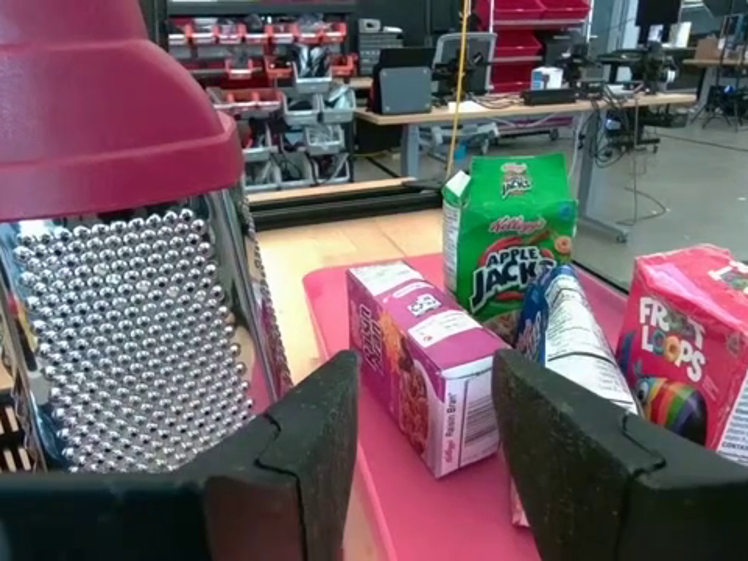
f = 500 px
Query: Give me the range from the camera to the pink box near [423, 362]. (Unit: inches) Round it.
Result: It's roughly 10 inches from the lens.
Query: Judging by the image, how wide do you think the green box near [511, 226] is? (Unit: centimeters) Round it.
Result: 8 centimeters wide.
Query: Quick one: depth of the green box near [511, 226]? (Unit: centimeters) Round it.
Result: 32 centimeters, roughly.
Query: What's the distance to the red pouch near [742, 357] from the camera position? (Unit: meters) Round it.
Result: I'd estimate 0.17 meters.
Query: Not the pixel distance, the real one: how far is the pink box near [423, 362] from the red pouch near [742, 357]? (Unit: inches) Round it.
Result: That's roughly 5 inches.
